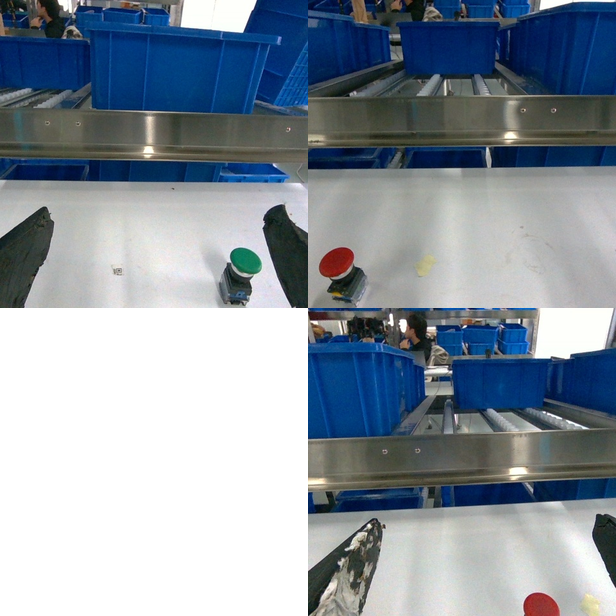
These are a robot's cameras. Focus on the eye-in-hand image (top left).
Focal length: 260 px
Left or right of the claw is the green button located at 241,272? Right.
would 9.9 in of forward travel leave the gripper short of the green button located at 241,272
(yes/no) No.
